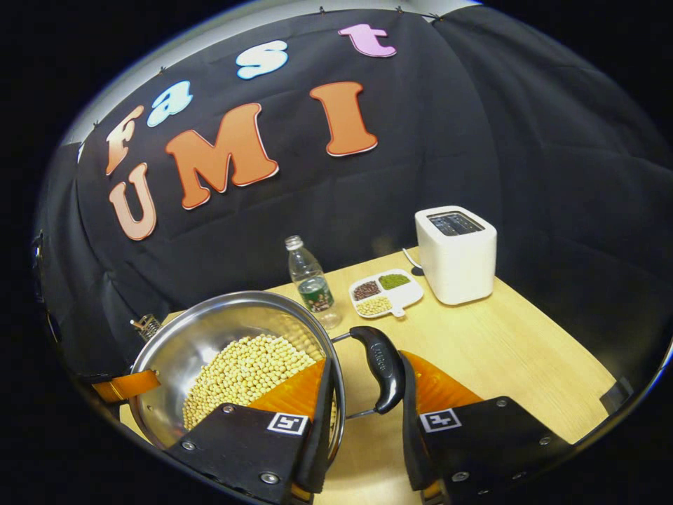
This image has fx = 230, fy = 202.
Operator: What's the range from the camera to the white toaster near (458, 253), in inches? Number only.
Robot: 13.1
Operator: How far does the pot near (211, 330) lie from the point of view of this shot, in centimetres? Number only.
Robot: 22.6
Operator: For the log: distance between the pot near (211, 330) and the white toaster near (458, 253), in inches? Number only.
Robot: 15.3
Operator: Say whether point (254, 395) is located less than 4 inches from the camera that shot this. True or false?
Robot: False.
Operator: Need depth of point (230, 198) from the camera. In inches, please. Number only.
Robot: 24.9
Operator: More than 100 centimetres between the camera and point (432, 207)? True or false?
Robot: False.
